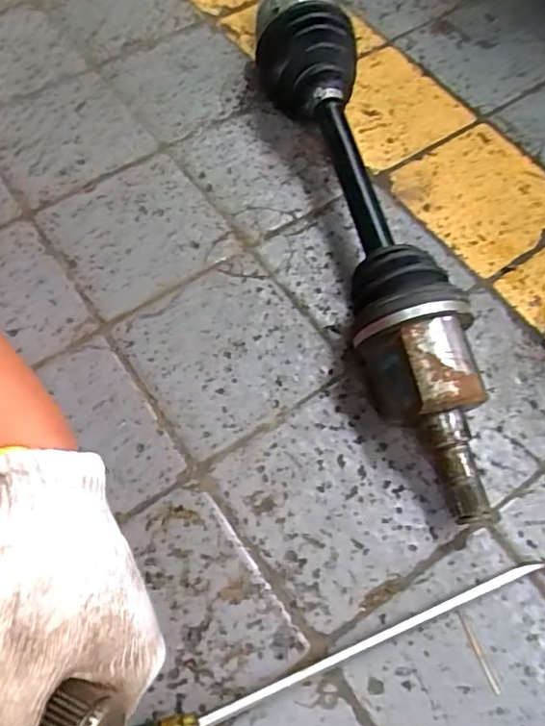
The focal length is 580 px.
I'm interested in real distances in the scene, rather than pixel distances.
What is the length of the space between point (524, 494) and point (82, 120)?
0.546m

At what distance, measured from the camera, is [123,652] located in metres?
0.217

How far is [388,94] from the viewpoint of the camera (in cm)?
63.1

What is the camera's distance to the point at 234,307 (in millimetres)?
513

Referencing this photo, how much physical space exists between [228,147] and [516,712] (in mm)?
534

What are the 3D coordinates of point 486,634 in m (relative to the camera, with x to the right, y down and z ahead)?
(0.147, 0.186, 0.405)

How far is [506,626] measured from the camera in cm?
40.8

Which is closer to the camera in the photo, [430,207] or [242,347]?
[242,347]

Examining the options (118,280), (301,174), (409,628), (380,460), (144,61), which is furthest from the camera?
(144,61)

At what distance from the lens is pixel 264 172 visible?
0.581 meters

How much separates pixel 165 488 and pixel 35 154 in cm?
37.7

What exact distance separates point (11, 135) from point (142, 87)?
14.8 centimetres

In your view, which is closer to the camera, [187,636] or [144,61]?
[187,636]

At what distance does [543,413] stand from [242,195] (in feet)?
1.094

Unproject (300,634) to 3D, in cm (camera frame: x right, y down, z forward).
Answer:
(1.9, 18.6, 40.1)

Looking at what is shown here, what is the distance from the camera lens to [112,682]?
0.704 ft

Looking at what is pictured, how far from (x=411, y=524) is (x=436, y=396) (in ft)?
0.336

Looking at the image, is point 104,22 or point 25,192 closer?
point 25,192

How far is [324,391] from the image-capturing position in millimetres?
483

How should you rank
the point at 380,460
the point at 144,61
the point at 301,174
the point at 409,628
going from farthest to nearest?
1. the point at 144,61
2. the point at 301,174
3. the point at 380,460
4. the point at 409,628

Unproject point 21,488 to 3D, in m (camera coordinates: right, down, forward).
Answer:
(-0.092, 0.046, 0.212)

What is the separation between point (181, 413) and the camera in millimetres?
471

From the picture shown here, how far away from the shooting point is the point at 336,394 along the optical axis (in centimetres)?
48.2
